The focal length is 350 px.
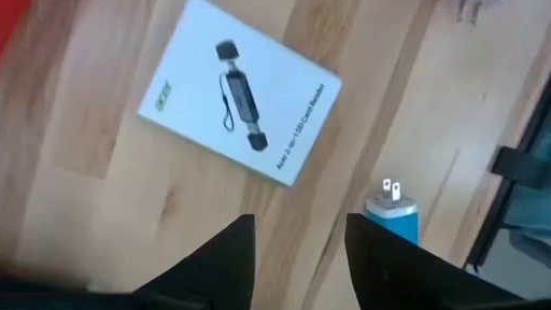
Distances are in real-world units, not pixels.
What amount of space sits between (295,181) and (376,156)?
0.07 metres

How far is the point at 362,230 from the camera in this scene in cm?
9.1

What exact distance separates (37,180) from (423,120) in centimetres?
29.4

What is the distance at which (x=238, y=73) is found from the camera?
0.775ft

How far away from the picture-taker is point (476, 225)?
321 mm

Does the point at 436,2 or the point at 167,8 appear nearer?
the point at 167,8

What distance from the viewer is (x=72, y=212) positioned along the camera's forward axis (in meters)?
0.24

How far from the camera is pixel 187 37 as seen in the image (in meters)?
0.23

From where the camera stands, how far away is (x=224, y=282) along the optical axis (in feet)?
0.21

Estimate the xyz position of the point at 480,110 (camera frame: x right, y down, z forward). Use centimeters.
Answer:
(17.5, -3.8, 29.9)

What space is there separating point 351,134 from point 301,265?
11.6cm

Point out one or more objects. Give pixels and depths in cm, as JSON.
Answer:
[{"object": "white card packet", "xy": [239, 103], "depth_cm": 23.9}]

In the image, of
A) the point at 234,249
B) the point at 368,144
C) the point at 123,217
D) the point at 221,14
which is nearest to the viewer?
the point at 234,249

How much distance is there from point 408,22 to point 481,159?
13.9cm

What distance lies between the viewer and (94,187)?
0.24 meters

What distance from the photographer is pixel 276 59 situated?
0.24 m

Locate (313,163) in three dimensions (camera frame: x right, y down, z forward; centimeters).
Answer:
(3.0, 0.7, 27.5)
